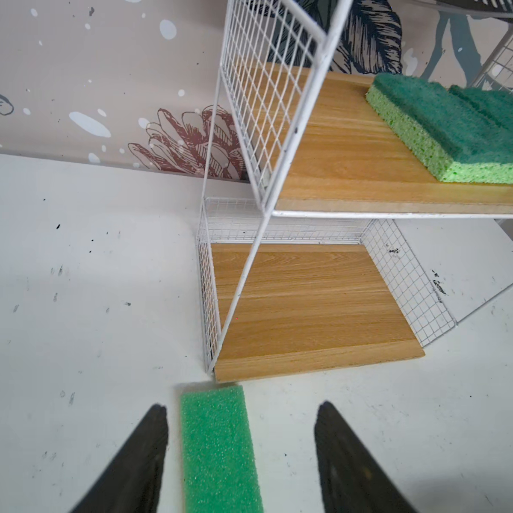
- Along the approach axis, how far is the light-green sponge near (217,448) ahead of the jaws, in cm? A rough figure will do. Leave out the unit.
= 10
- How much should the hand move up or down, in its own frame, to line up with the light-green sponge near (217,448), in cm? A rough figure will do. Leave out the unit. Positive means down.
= 19
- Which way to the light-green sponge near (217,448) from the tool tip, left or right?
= left
